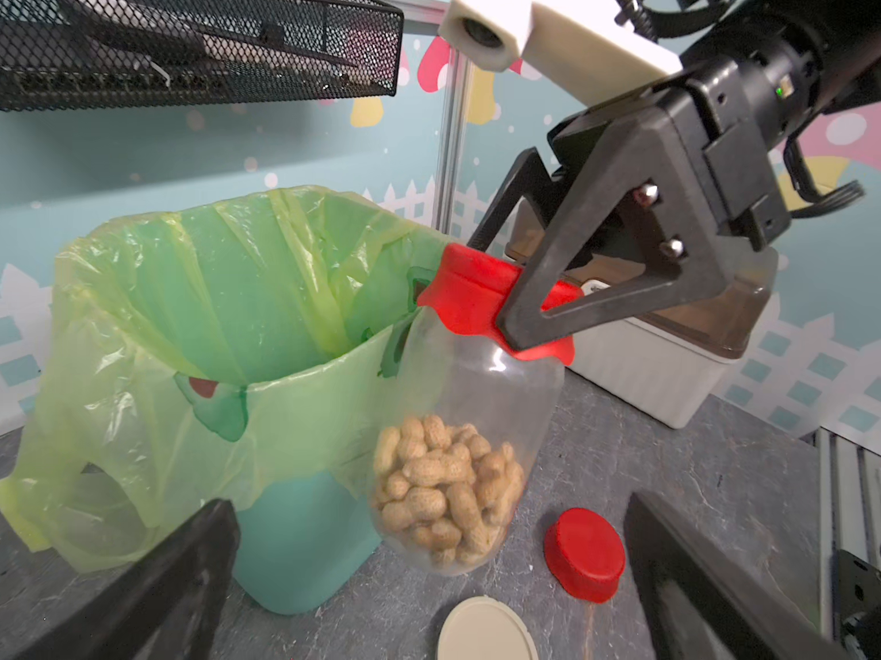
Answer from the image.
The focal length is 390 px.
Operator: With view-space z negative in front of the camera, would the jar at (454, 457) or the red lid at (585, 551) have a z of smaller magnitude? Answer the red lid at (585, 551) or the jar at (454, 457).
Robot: the jar
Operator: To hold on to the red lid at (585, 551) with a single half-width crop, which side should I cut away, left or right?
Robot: left
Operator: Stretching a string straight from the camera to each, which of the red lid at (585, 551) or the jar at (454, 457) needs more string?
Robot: the red lid
